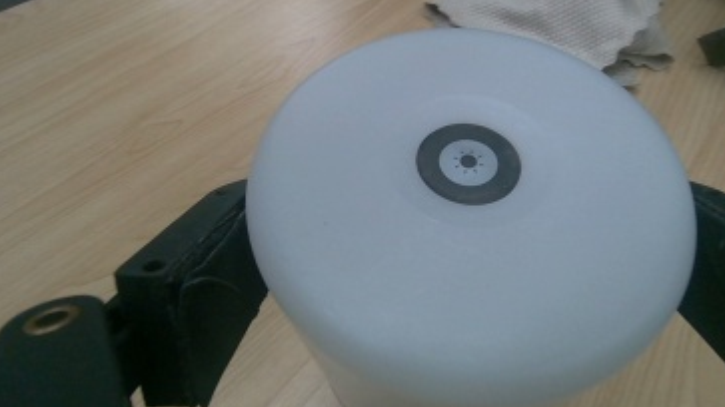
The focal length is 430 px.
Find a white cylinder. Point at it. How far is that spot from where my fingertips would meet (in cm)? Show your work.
Where the fingertips would meet: at (451, 196), depth ≈ 11.2 cm
White cylinder: at (472, 206), depth ≈ 6.6 cm
Forward = object depth - fingertip depth = 6.6 - 11.2 = -4.6 cm
Right of the fingertips ≈ -0.1 cm
Down from the fingertips ≈ -0.1 cm
Total distance = √(forward² + right² + down²) = √((-4.6)² + (-0.1)² + (-0.1)²) = 4.6 cm
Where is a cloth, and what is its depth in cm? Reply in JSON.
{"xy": [580, 6], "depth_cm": 26.7}
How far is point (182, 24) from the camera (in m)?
0.294
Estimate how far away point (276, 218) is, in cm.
6.5
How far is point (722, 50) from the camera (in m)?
0.263
